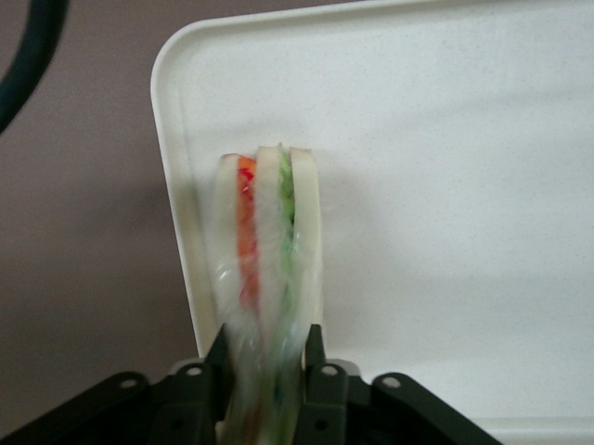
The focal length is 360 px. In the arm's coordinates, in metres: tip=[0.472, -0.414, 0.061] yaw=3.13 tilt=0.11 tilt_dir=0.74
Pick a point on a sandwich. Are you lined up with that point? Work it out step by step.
Sandwich: at (267, 279)
Going straight down, the gripper lands at: (272, 342)
Error right in the picture ≈ 0.002 m
Error up in the picture ≈ 0.038 m
Picture right, in the arm's axes = (cos(yaw), sin(yaw)) = (cos(3.13), sin(3.13)) = (-1.000, 0.012)
Picture up, in the arm's axes = (-sin(yaw), cos(yaw)) = (-0.012, -1.000)
Move = error right × picture right + error up × picture up = 0.002 × (-1.000, 0.012) + 0.038 × (-0.012, -1.000) = (-0.002, -0.038) m
New position = tip + move = (0.472, -0.414) + (-0.002, -0.038) = (0.470, -0.452) m
Distance to move = √((-0.002)² + (-0.038)²) = 0.038 m
Lined up (within 0.02 m)? 0.038 ≥ 0.02, so no
